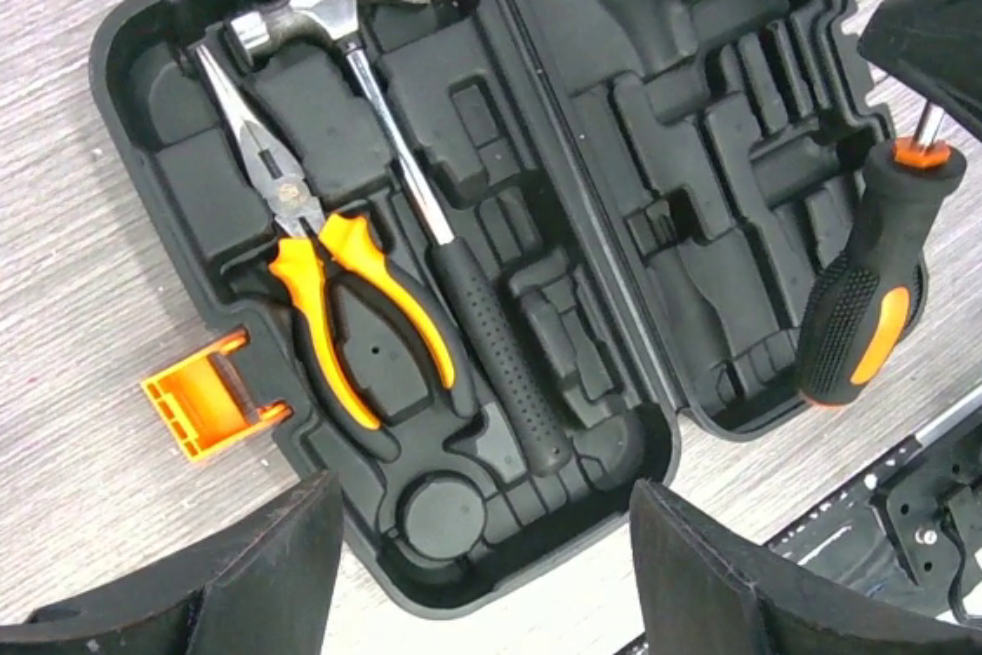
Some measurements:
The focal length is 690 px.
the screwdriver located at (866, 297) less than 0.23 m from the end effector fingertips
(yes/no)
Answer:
yes
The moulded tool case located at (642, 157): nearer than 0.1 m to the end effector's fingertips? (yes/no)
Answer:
no
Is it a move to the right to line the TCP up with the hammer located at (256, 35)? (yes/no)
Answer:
no
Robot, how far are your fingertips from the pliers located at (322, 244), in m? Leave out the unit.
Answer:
0.146
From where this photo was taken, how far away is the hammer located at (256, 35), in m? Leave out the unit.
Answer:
0.236
